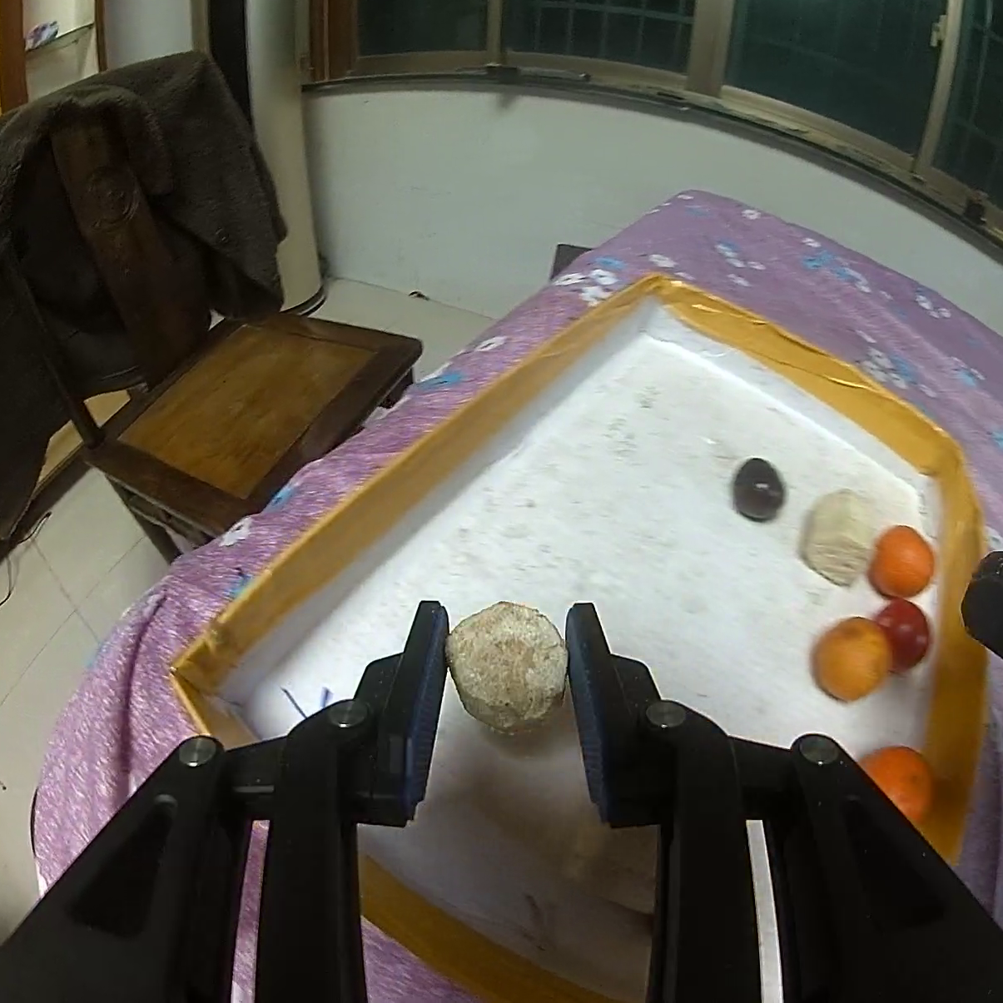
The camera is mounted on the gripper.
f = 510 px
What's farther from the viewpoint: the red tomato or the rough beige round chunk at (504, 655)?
Farther: the red tomato
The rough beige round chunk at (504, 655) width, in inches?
It measures about 1.0 in.
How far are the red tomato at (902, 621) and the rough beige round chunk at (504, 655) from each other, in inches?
They're about 6.1 in apart.
